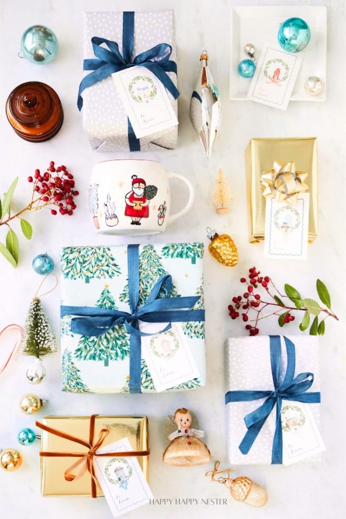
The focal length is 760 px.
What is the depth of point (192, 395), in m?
1.014
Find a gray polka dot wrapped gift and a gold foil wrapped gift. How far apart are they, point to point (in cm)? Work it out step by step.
Gray polka dot wrapped gift: at (119, 58), depth: about 95.5 cm
Gold foil wrapped gift: at (82, 452), depth: about 95.4 cm
Offset across the image: about 50.0 cm
Depth offset = 95.5 - 95.4 = 0.1 cm
Distance = sqrt(offset across the image^2 + depth offset^2) = sqrt(50.0^2 + 0.1^2) = 50.0 cm
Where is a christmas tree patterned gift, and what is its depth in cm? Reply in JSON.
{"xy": [112, 296], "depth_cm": 94.0}
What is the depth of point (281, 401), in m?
0.951
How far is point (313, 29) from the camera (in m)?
1.035
